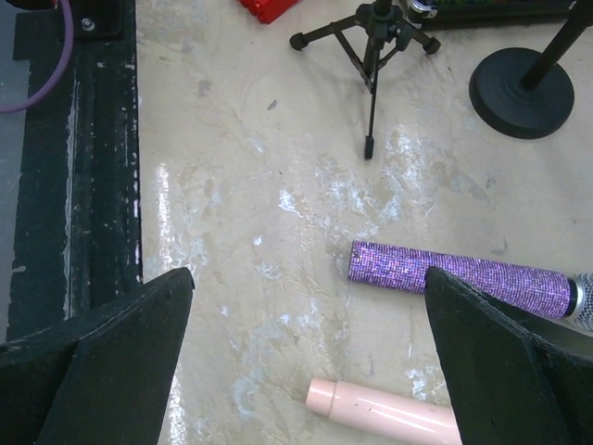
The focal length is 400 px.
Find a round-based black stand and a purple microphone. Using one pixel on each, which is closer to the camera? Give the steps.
Round-based black stand: at (524, 111), depth: about 41.6 cm
Purple microphone: at (590, 300), depth: about 32.4 cm
Compare the depths: 32.4 < 41.6
Closer to the camera: purple microphone
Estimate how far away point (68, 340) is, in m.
0.08
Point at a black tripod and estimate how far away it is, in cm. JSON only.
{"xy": [383, 20], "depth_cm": 34.3}
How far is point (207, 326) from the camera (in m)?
0.35
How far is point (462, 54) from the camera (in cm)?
45.6
